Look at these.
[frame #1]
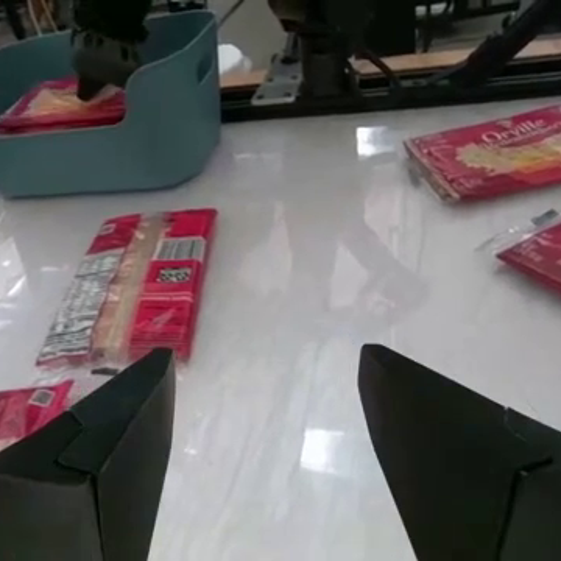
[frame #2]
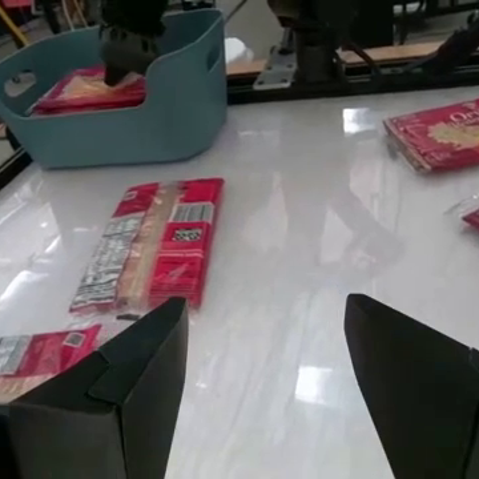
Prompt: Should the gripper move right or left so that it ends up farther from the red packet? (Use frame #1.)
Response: Right.

